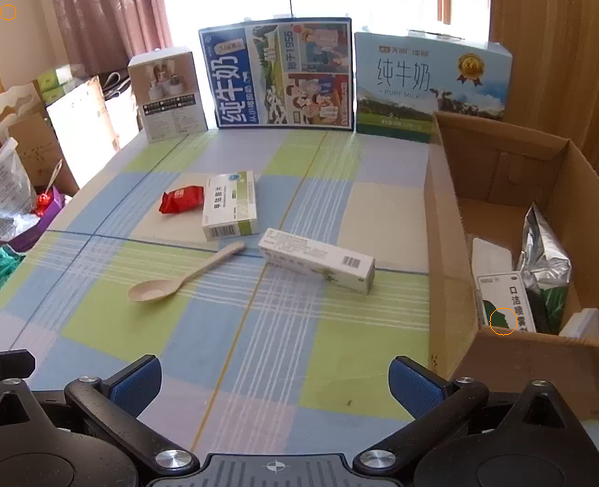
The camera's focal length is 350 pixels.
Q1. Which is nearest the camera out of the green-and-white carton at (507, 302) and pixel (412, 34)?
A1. green-and-white carton at (507, 302)

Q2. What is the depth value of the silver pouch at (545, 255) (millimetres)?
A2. 323

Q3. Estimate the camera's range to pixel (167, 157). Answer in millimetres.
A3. 626

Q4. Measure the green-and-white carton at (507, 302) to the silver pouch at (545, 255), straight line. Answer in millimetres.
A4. 108

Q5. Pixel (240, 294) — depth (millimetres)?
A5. 374

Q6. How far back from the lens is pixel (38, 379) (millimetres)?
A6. 286

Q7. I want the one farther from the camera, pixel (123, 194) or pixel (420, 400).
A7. pixel (123, 194)

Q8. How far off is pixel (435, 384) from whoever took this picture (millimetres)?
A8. 94

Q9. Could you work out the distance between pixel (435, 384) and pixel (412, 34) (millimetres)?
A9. 580

